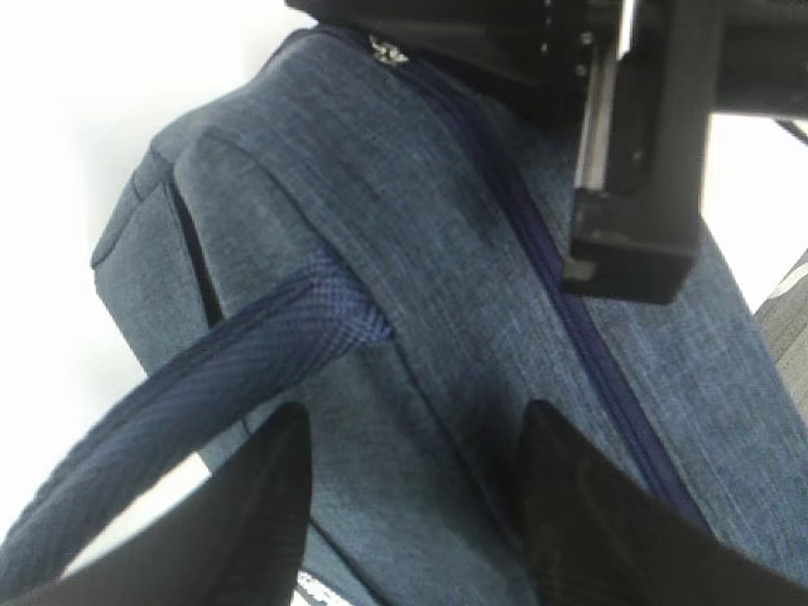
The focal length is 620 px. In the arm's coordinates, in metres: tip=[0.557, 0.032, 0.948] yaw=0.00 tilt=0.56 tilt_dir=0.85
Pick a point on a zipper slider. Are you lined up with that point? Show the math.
Zipper slider: pixel (388, 53)
Where the gripper would land: (417, 466)
Gap right in the picture ~ -0.003 m
Gap up in the picture ~ 0.083 m
Picture right, in the arm's axes = (cos(yaw), sin(yaw)) = (cos(0.00), sin(0.00)) = (1.000, 0.000)
Picture up, in the arm's axes = (-sin(yaw), cos(yaw)) = (0.000, 1.000)
Move = gap right * picture right + gap up * picture up = -0.003 * (1.000, 0.000) + 0.083 * (0.000, 1.000) = (-0.003, 0.083) m
New position = tip + move = (0.557, 0.032) + (-0.003, 0.083) = (0.554, 0.115) m
Distance to move = sqrt((-0.003)**2 + 0.083**2) = 0.083 m
Lined up (within 0.02 m)? 0.083 >= 0.02, so no
